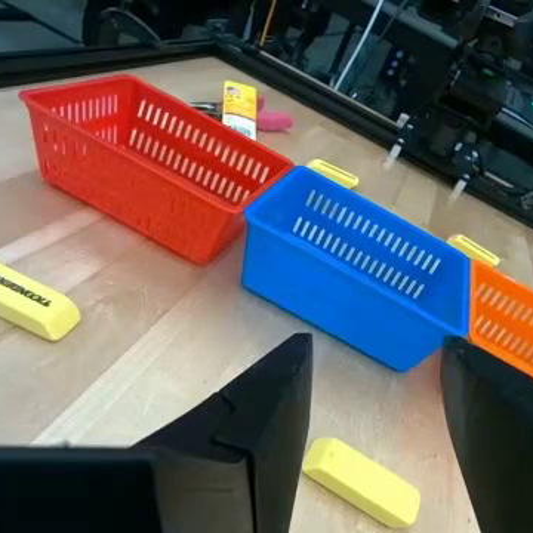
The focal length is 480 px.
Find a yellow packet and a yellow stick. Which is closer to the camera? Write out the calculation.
Yellow packet: pixel (240, 107), depth ≈ 53.8 cm
Yellow stick: pixel (12, 293), depth ≈ 23.3 cm
Comparison: 23.3 < 53.8
Closer to the camera: yellow stick
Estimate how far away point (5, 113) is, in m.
0.37
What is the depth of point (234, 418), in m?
0.07
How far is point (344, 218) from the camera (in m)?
0.39
